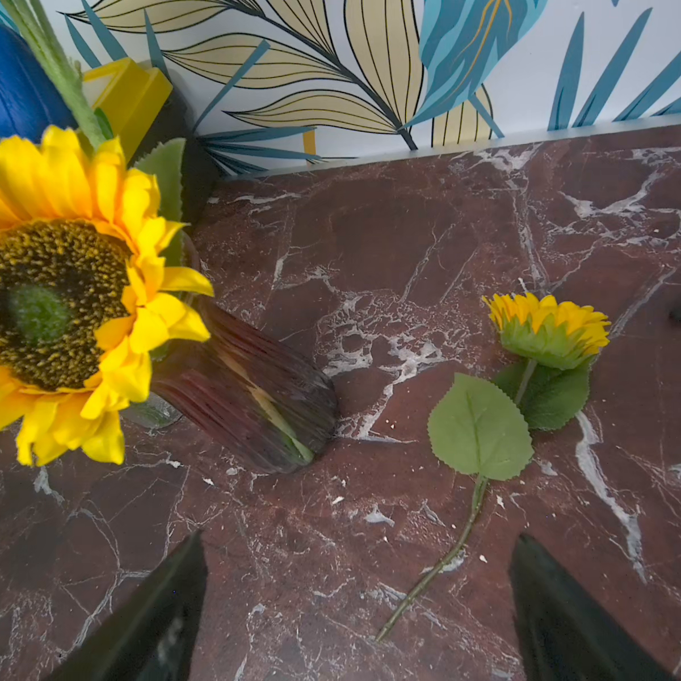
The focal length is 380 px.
Input: If my eyes are on the ribbed reddish vase and I'm where the camera is, should I glance left or right to spot the sunflower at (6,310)?
Output: left
Input: If I tell a helper to swap the ribbed reddish vase with the sunflower, in which direction would they carry the ribbed reddish vase across the image, left or right?
Output: left
Input: Pulled directly away from the camera, would the sunflower lead the way ahead of the ribbed reddish vase?
Output: no
Input: Is it false that the ribbed reddish vase is closer to the camera than the sunflower?
Output: yes
